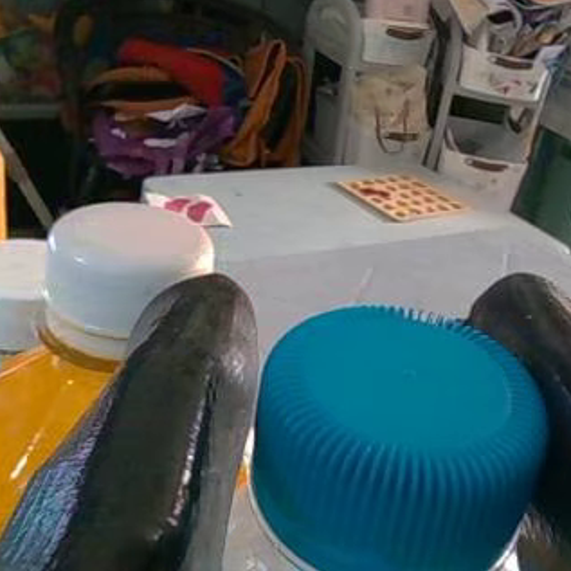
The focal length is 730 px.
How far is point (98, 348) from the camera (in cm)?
15.2
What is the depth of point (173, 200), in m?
1.299
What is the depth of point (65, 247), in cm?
14.5
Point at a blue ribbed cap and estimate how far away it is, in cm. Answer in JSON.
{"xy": [400, 427], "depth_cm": 7.4}
